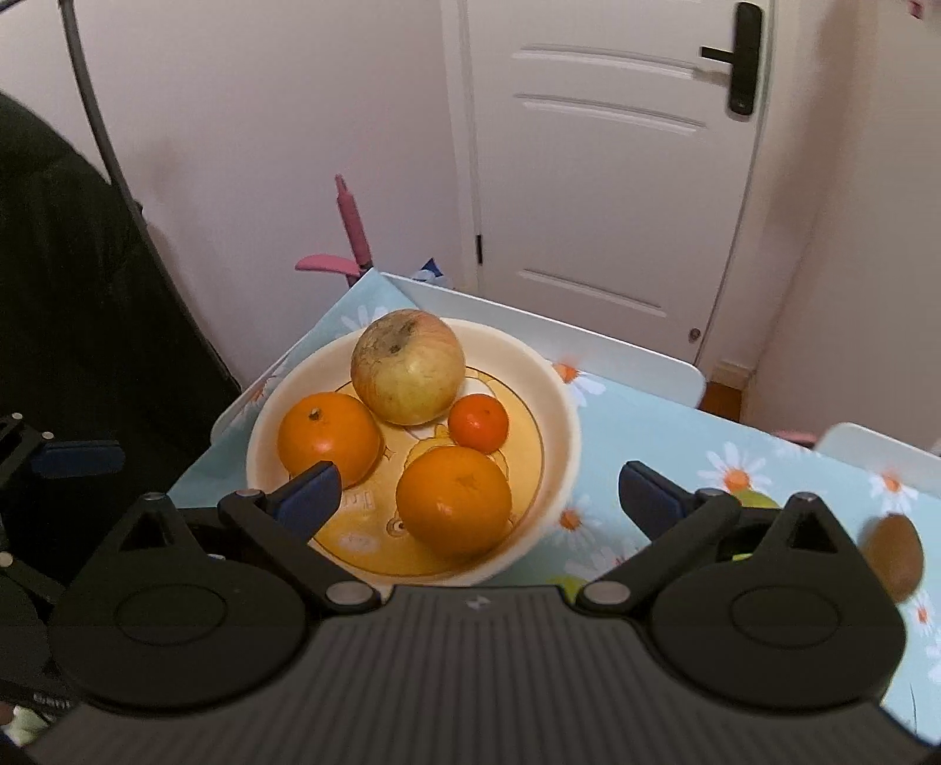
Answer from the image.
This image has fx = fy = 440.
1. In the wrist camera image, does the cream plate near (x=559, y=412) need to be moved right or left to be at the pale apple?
left
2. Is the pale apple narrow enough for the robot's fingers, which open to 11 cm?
Yes
